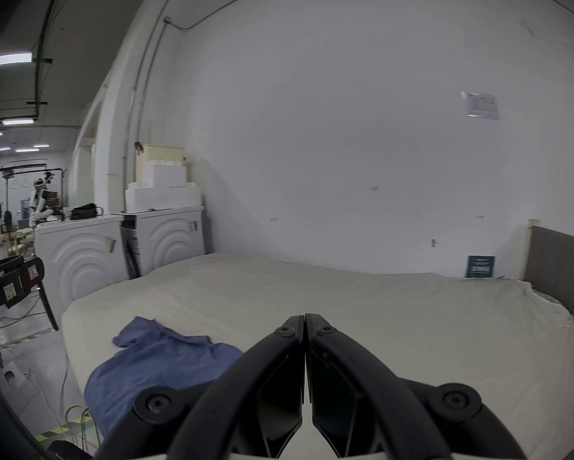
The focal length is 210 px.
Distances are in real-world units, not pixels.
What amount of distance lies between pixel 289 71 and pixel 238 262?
131.6 cm

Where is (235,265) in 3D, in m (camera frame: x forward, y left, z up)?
(1.208, 0.305, -0.209)

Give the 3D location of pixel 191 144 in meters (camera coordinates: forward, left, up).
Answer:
(1.722, 0.905, 0.777)

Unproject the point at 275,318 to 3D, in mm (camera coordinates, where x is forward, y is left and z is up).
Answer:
(664, 42, -295)

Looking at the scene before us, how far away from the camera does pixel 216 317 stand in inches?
26.01

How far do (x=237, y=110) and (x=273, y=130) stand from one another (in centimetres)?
40.6

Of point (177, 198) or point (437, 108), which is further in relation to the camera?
point (177, 198)

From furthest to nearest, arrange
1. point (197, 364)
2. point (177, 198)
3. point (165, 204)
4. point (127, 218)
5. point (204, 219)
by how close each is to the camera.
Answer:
1. point (204, 219)
2. point (177, 198)
3. point (165, 204)
4. point (127, 218)
5. point (197, 364)

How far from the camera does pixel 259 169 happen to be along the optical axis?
1.39 metres

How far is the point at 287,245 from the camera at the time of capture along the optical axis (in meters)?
1.36

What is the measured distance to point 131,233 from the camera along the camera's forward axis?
1089mm

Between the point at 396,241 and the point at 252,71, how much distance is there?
1.58 m

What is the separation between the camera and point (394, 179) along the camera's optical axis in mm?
988

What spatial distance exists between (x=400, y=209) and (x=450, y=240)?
0.33 m

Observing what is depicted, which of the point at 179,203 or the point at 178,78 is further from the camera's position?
the point at 178,78

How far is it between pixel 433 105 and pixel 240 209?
1.43 m

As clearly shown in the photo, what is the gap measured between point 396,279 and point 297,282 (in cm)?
48.5

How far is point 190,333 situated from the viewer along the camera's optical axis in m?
0.56

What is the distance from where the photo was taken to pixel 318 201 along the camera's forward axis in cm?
121.7

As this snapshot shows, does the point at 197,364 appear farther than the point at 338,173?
No

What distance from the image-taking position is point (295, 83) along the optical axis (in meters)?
1.17

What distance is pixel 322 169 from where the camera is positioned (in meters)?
1.18

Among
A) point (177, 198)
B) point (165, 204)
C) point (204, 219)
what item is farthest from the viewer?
point (204, 219)
